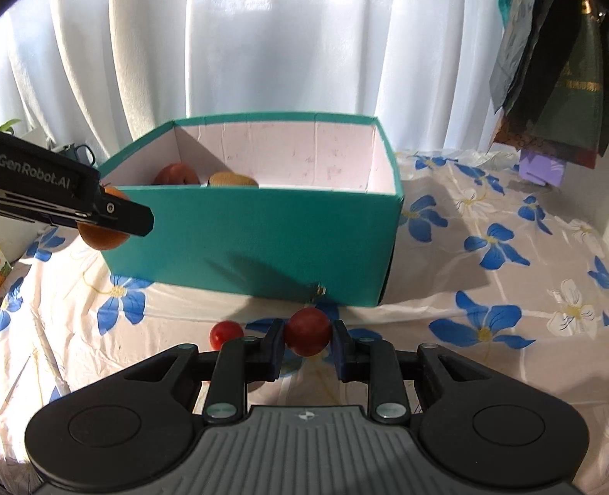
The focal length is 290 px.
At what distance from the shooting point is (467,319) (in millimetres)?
221

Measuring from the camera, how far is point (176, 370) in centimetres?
6.9

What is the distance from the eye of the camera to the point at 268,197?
0.583ft

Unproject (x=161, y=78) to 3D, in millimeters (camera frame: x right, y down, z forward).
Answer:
(-250, -298, 395)

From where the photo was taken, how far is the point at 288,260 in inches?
8.32

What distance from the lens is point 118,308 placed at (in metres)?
0.232

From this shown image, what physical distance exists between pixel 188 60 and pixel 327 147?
284 millimetres

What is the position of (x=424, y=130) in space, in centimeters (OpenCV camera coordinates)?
(22.8, -22.6, 48.6)

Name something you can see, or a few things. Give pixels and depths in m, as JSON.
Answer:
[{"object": "small dark-red round fruit", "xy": [307, 332], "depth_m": 0.124}, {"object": "floral tablecloth", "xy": [496, 306], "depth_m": 0.229}]

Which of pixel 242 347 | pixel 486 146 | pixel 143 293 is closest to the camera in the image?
pixel 242 347

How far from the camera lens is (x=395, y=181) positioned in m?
0.193

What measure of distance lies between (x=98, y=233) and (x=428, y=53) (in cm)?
52.6

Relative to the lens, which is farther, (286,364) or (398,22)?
(398,22)

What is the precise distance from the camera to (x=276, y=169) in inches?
15.22

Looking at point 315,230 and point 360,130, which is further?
point 360,130

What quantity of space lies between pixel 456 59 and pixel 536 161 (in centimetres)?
22.8

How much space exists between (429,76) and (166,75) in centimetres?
46.0

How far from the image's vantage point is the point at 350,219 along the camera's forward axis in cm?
18.2
